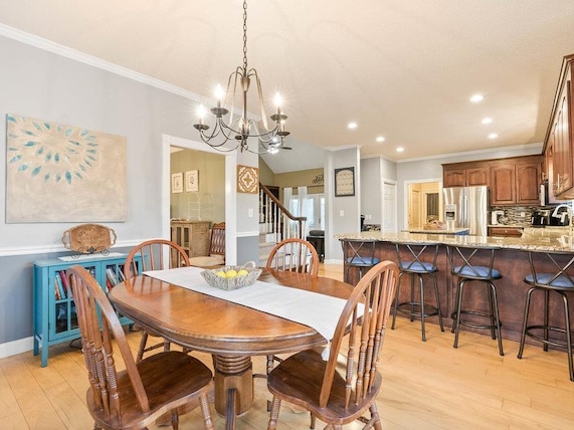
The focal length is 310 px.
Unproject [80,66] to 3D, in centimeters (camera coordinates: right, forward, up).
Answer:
(-189, 291, 136)

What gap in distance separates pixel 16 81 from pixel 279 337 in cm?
303

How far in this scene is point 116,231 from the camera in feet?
10.2

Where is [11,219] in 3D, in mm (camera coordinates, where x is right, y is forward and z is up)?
(-2183, 2532, -36)

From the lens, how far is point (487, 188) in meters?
6.34

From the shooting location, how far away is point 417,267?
9.59 feet

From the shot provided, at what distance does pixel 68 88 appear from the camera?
2838mm

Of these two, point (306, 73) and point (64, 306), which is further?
point (306, 73)

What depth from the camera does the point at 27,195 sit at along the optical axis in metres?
2.60

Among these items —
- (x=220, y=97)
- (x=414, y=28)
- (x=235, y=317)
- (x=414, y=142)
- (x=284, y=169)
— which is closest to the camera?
(x=235, y=317)

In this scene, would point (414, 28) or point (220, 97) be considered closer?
point (220, 97)

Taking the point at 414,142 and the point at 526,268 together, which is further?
the point at 414,142

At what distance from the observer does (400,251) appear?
348cm

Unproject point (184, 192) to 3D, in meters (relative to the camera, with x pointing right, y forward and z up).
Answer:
(-2.17, 6.66, 0.48)

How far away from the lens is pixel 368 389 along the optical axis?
1.22 m

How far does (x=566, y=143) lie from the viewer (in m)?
2.45

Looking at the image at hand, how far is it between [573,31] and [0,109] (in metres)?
4.58

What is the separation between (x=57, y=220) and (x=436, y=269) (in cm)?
345

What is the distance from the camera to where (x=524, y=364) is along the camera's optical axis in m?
2.32

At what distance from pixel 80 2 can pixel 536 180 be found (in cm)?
739

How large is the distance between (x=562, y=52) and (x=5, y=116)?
4.75 meters

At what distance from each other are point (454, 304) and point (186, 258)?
8.58ft

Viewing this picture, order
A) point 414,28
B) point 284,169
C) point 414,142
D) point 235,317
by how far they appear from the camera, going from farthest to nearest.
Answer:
point 284,169
point 414,142
point 414,28
point 235,317
